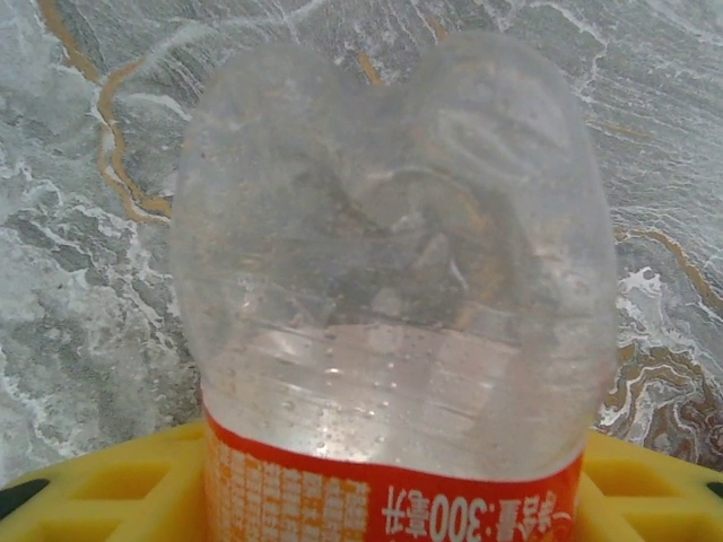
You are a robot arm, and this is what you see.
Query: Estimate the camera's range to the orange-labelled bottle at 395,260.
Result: 9.3 cm
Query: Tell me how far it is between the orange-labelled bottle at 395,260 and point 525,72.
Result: 5.7 cm
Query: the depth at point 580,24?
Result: 10.9 cm
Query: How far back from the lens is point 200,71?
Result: 9.7 cm
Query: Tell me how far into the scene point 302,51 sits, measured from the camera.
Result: 9.9 cm
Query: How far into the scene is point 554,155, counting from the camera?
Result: 10.6 cm
